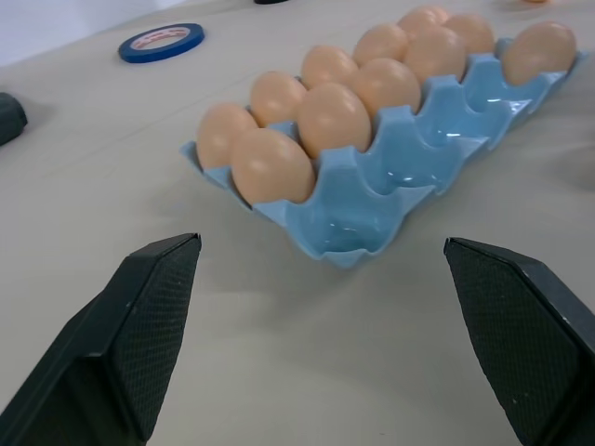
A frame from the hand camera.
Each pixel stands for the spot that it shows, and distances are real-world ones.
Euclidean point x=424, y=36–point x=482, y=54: 5 centimeters
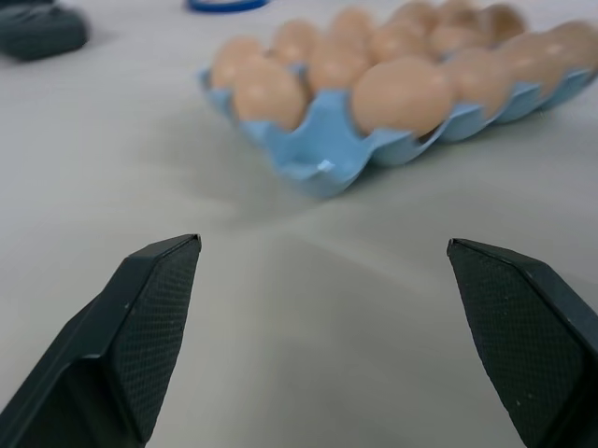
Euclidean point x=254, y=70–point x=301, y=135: 5 centimeters
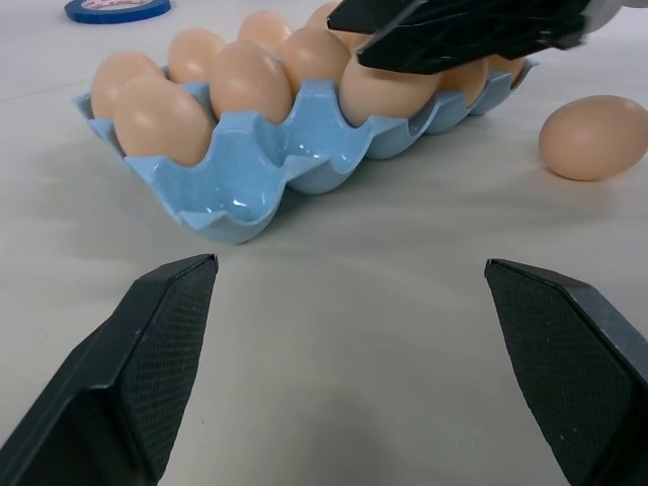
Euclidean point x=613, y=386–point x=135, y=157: 17 centimeters
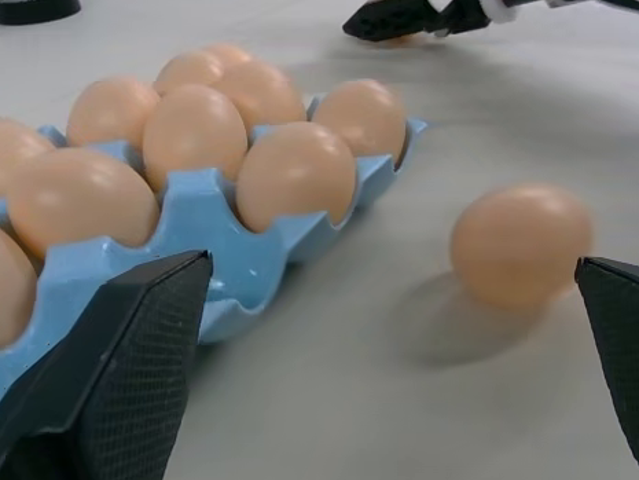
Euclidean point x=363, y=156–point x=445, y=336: 9 centimeters
